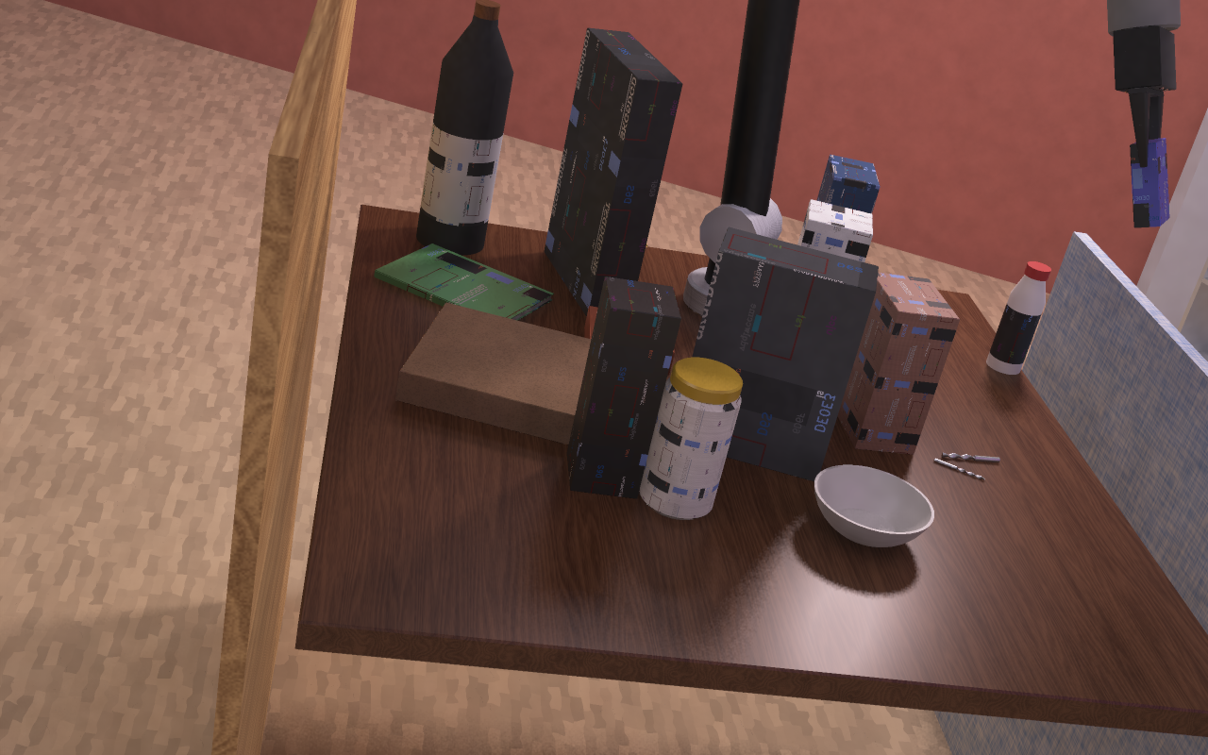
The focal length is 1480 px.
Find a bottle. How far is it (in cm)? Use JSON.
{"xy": [466, 137], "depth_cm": 179.3}
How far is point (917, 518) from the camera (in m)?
1.471
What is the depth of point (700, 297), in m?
1.838
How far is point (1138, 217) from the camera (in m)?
1.560
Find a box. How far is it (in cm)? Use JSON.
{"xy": [622, 387], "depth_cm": 138.0}
